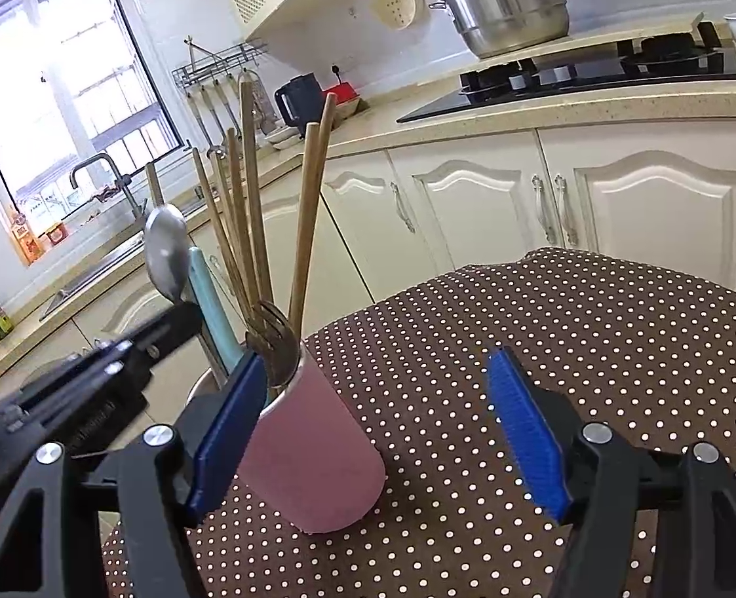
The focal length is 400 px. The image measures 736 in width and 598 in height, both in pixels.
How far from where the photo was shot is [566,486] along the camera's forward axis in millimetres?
66

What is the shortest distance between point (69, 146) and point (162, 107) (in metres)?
0.451

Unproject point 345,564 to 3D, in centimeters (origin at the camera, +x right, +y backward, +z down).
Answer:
(-1.4, -20.1, 15.8)

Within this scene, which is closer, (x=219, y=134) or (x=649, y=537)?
(x=649, y=537)

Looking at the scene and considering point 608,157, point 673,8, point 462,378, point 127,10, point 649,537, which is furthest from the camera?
point 127,10

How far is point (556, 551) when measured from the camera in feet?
0.521

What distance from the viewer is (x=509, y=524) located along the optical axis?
185 millimetres

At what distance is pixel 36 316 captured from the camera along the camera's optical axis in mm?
1019

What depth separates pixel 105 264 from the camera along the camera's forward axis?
1114 millimetres

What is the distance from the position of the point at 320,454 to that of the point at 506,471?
108 millimetres

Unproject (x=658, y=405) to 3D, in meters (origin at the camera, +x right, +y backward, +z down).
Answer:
(0.173, -0.191, 0.070)

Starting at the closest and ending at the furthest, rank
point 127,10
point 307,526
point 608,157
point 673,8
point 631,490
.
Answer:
point 631,490, point 307,526, point 608,157, point 673,8, point 127,10

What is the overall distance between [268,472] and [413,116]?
83.8 cm

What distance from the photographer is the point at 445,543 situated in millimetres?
191

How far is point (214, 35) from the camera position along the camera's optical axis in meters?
1.389

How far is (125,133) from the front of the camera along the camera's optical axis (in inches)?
55.21

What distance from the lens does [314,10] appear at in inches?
55.00

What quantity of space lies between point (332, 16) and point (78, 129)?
1.186 metres

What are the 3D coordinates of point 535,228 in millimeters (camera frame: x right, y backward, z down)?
(317, -709, -127)

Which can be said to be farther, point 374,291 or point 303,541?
point 374,291

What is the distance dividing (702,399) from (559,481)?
19.4 centimetres

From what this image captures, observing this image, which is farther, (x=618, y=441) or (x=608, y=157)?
(x=608, y=157)

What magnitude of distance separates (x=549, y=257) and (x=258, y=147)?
1.557m
